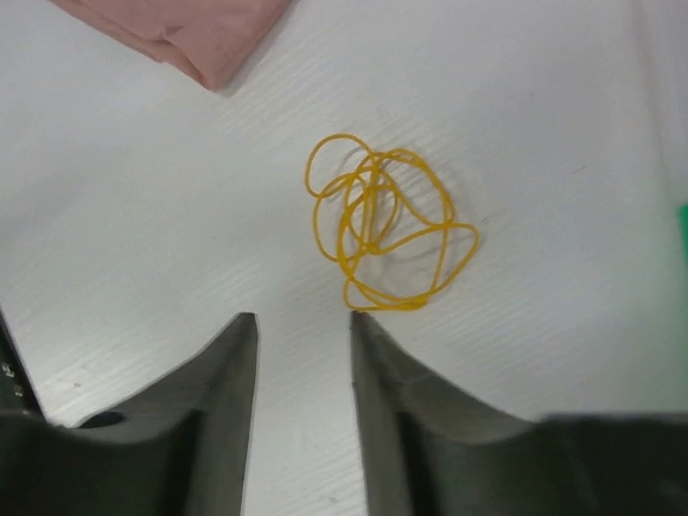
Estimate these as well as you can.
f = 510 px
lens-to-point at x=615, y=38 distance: 22.1 centimetres
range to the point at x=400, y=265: 24.5 centimetres
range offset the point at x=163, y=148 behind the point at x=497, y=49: 4.7 centimetres
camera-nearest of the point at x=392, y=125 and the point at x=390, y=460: the point at x=390, y=460
